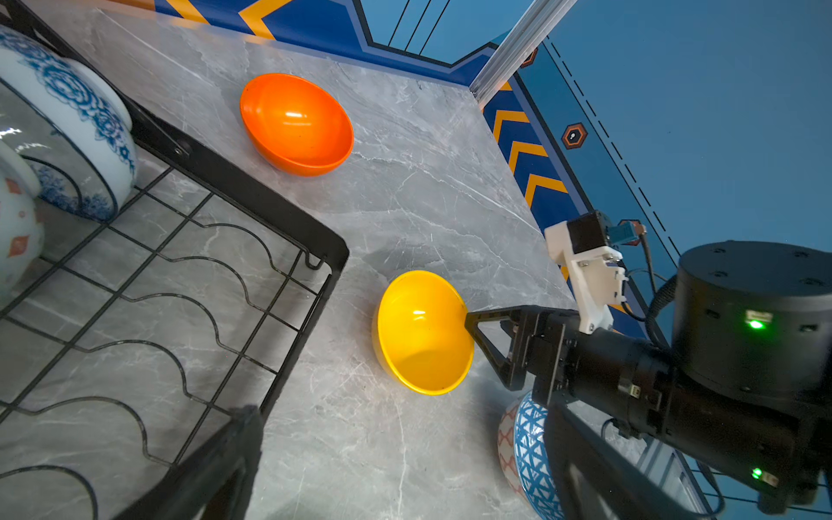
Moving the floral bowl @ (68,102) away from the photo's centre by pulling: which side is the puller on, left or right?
Left
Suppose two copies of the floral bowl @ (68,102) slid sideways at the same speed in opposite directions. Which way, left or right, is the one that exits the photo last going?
Right
